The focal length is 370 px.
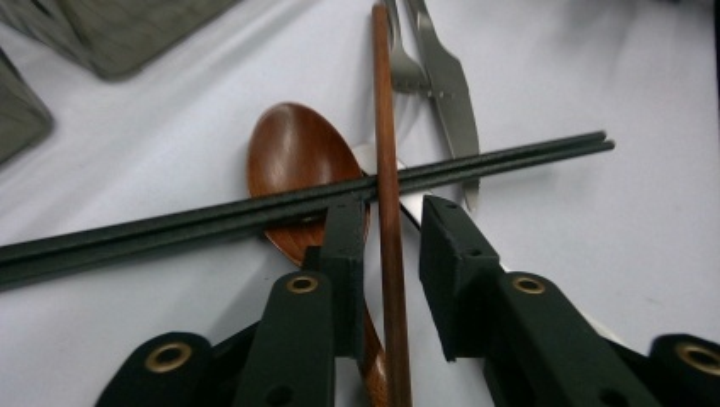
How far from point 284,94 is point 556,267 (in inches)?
5.53

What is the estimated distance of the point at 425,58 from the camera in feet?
0.64

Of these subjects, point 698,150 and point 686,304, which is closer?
point 686,304

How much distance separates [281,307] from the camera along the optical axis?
63 millimetres

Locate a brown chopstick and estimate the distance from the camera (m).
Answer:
(386, 109), 0.146 m

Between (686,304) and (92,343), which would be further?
(686,304)

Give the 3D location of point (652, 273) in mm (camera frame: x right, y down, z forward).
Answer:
(124, 30, 155)

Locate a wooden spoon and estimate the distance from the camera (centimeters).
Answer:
[292, 153], 13.7 centimeters

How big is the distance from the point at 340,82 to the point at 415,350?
12.7 centimetres

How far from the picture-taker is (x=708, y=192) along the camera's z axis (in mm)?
185

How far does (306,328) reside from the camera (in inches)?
2.31

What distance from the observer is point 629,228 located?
16.6 cm

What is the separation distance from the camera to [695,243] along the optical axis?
16.7 cm

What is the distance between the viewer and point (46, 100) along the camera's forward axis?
15.0cm

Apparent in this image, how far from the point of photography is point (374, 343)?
3.68 inches

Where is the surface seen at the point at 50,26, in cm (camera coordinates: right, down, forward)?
(-12.3, -7.0, 14.5)

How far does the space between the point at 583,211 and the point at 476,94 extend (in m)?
0.08

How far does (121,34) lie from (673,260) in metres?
0.25

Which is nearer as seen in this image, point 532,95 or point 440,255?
point 440,255
